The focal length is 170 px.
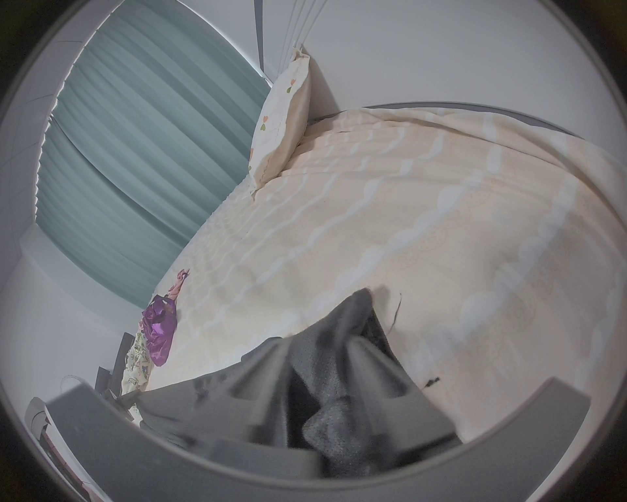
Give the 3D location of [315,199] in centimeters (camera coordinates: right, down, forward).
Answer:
(0.5, -7.5, 24.3)

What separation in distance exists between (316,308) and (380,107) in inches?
15.11

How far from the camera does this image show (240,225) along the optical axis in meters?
0.397

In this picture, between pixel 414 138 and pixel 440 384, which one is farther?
pixel 414 138

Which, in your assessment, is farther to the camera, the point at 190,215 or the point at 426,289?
the point at 190,215

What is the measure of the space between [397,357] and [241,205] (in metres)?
0.571

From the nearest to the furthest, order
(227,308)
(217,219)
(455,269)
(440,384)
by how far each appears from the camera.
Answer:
(440,384), (455,269), (227,308), (217,219)

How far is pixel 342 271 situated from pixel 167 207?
1806 mm

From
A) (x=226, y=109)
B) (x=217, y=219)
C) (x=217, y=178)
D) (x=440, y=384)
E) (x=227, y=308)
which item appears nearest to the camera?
(x=440, y=384)

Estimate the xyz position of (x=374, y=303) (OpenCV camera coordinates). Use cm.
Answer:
(3.9, 3.3, 10.0)

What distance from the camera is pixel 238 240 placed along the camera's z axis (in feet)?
1.123

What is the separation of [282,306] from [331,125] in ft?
1.675

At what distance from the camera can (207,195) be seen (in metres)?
1.309

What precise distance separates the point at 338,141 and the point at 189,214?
1.579m

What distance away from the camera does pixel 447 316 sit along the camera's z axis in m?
0.076

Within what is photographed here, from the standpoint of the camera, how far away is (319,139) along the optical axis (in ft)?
1.377

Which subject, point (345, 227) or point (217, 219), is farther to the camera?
point (217, 219)

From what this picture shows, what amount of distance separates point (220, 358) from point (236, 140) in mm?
1492

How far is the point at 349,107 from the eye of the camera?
14.00 inches

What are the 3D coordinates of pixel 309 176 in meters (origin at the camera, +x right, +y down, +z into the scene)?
(-0.005, -0.138, 0.298)

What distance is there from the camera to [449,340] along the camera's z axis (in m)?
0.068

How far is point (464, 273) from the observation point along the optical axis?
3.20 inches

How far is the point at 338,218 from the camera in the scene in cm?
18.8
